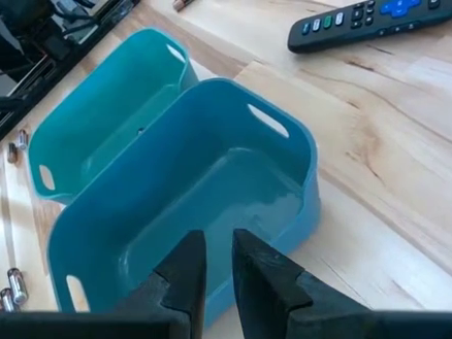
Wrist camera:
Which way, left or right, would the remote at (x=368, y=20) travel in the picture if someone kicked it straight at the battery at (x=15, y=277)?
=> left
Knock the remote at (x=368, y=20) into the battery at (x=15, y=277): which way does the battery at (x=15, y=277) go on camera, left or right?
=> left
